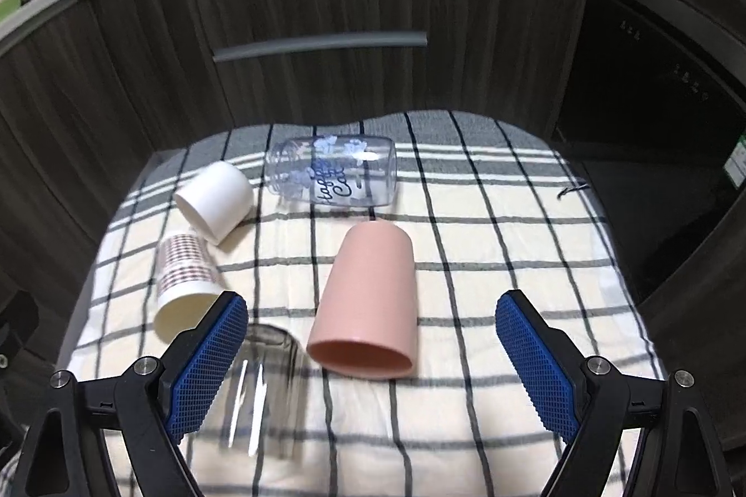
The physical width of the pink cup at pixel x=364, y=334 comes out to 6.6 centimeters.
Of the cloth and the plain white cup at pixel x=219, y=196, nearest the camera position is the cloth.
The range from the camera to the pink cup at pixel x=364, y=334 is 19.3 centimeters.
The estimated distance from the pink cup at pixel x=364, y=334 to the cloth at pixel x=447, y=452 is 11.9 centimeters.
